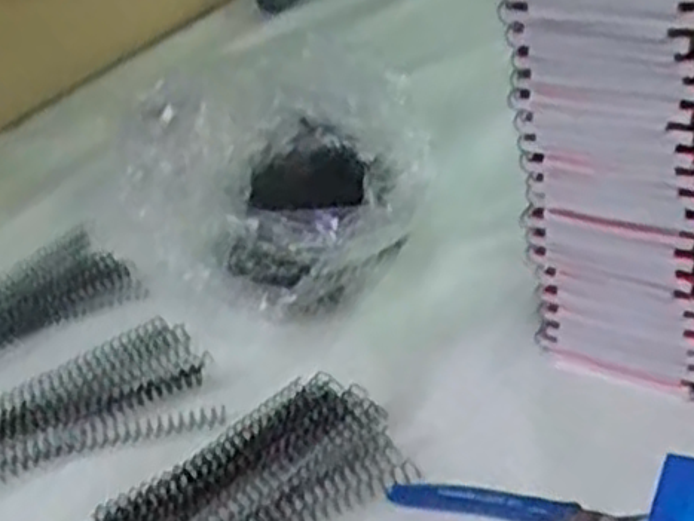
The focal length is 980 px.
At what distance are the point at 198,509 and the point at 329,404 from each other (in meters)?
0.094

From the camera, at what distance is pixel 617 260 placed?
50.7 cm

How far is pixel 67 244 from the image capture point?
2.356 feet

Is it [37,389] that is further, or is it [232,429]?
[37,389]

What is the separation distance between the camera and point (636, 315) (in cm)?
51.5

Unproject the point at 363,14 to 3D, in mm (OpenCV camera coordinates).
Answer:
(18, -269, 1083)

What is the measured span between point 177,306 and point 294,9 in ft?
1.802

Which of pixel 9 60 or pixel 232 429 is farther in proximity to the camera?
pixel 9 60

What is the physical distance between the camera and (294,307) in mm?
600

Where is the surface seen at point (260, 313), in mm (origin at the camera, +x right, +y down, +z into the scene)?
(-54, 33, 608)

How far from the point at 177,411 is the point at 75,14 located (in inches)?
25.29

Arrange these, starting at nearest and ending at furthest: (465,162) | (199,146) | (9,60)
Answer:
(199,146), (465,162), (9,60)

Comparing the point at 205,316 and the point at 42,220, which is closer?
the point at 205,316

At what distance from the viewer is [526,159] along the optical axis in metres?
0.503

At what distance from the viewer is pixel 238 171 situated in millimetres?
624

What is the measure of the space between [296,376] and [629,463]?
7.40 inches

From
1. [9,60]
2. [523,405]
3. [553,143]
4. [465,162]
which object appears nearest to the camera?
[553,143]

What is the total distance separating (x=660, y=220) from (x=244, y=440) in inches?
9.46

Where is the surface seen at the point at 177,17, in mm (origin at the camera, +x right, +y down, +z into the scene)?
(-204, -293, 1190)

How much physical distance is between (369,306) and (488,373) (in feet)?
0.318

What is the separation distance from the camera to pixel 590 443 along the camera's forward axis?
0.522 meters

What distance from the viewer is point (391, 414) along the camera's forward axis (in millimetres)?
532

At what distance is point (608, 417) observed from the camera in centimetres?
53.4
